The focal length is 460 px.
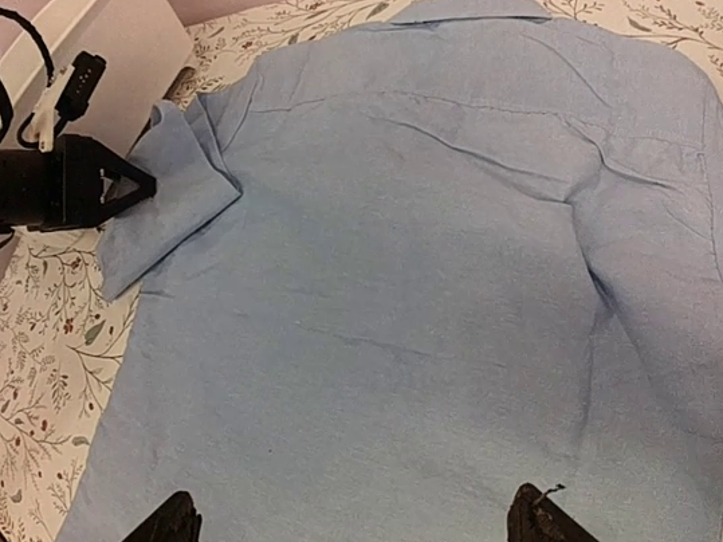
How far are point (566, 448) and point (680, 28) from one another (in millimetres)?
357

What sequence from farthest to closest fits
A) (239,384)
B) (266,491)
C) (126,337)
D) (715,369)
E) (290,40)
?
(290,40) > (126,337) > (239,384) > (266,491) > (715,369)

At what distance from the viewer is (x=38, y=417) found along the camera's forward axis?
14.22 inches

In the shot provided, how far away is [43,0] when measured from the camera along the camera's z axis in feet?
1.70

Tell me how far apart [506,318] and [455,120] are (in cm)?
14.7

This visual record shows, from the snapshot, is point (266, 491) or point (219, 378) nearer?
point (266, 491)

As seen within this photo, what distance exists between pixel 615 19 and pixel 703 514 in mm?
381

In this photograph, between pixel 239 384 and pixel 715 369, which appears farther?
pixel 239 384

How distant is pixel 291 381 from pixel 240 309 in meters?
0.07

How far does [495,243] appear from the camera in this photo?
9.92 inches

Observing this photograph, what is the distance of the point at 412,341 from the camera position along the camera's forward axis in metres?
0.26

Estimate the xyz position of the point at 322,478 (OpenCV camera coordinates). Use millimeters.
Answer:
(-22, 120, 246)

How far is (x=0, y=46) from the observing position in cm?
47.6

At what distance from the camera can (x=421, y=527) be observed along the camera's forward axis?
0.710 feet

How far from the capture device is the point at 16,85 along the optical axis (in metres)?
0.48

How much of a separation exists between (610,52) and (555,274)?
0.619 feet

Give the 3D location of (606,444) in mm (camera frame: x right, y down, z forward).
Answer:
(128, 89, 203)

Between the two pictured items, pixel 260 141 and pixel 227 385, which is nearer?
pixel 227 385

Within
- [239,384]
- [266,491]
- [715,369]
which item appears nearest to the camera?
[715,369]

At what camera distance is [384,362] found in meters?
0.26

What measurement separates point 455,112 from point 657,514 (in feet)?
0.93

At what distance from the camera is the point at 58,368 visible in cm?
37.7

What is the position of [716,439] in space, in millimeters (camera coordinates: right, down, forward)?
(158, 73, 150)
